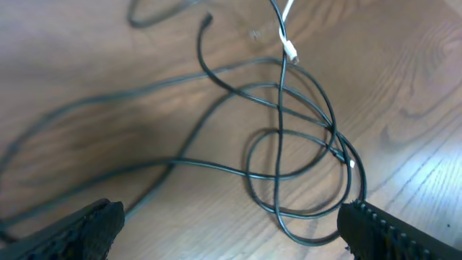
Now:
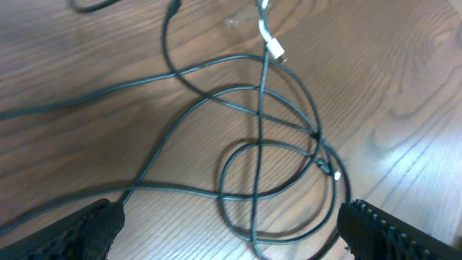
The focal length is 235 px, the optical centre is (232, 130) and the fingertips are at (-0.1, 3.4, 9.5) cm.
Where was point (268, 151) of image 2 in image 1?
[288, 140]
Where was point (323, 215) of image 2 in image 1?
[339, 198]
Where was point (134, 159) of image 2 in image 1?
[176, 140]
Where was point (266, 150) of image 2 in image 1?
[286, 138]
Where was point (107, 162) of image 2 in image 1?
[155, 141]
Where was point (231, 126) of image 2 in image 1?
[256, 117]
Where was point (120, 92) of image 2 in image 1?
[165, 87]
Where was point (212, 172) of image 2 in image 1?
[240, 154]
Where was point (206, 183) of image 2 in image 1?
[235, 163]
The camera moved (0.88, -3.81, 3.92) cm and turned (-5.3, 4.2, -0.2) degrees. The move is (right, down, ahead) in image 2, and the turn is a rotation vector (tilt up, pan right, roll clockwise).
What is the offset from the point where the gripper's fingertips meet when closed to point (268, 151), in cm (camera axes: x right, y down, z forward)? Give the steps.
Match in image 1: (288, 140)
Lens distortion: small
With the camera's turn undone = (288, 140) rotated by (5.3, -4.2, 0.2) degrees = (270, 118)
Shift in y = 118 - 151 = -33 px
Pixels from centre = 118 - 130 = -12 px
Depth = (focal length * move down - pixels from centre * move ahead) / shift = (235 * (-3.81) - (-12) * 3.92) / (-33) = (-895.35 - (-47.04)) / (-33) = -848.31 / (-33) = 25.7 cm
Right of the camera = (x - centre x) * depth / focal length = (268 - 232) * 25.7 / 235 = 3.9 cm
Down from the camera = (y - centre y) * depth / focal length = (151 - 130) * 25.7 / 235 = 2.3 cm
From the fingertips = (right, down, depth) - fingertips = (3.9, 2.3, 25.7) - (-0.1, 3.4, 9.5) = (4.0, -1.1, 16.2) cm
Would the fingertips close on that exact spot? no
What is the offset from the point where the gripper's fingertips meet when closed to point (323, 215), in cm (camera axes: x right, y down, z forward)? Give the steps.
Match in image 1: (339, 198)
Lens distortion: small
With the camera's turn undone = (339, 198) rotated by (5.3, -4.2, 0.2) degrees = (317, 174)
Shift in y = 174 - 215 = -41 px
Pixels from centre = 174 - 130 = 44 px
Depth = (focal length * move down - pixels from centre * move ahead) / shift = (235 * (-3.81) - 44 * 3.92) / (-41) = (-895.35 - 172.48) / (-41) = -1067.83 / (-41) = 26.0 cm
Right of the camera = (x - centre x) * depth / focal length = (323 - 232) * 26.0 / 235 = 10.1 cm
Down from the camera = (y - centre y) * depth / focal length = (215 - 130) * 26.0 / 235 = 9.4 cm
From the fingertips = (right, down, depth) - fingertips = (10.1, 9.4, 26.0) - (-0.1, 3.4, 9.5) = (10.2, 6.0, 16.5) cm
Would the fingertips close on that exact spot? no
